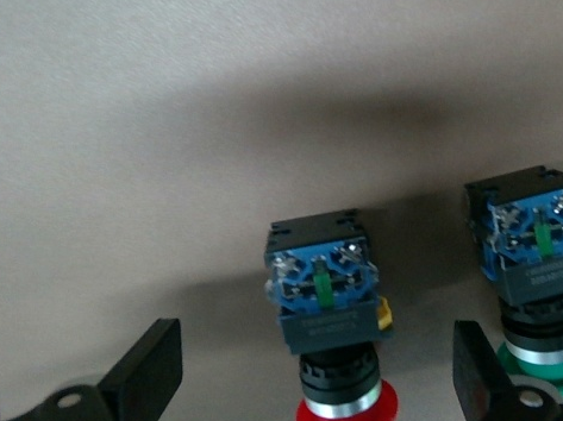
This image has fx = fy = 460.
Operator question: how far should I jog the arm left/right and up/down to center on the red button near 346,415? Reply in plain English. It needs 1.0 centimeters right and 3.2 centimeters down.
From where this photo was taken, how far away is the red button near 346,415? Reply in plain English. Maybe 16.6 centimeters.
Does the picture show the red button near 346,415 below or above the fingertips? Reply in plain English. The red button near 346,415 appears below the fingertips in the picture.
